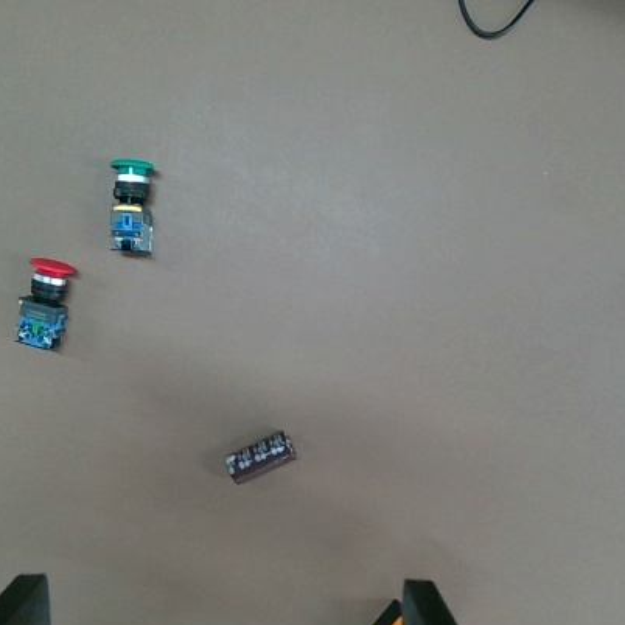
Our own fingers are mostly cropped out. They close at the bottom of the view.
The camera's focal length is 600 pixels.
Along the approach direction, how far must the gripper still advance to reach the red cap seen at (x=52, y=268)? 38.1cm
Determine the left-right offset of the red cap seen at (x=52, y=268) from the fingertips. left by 17.9cm
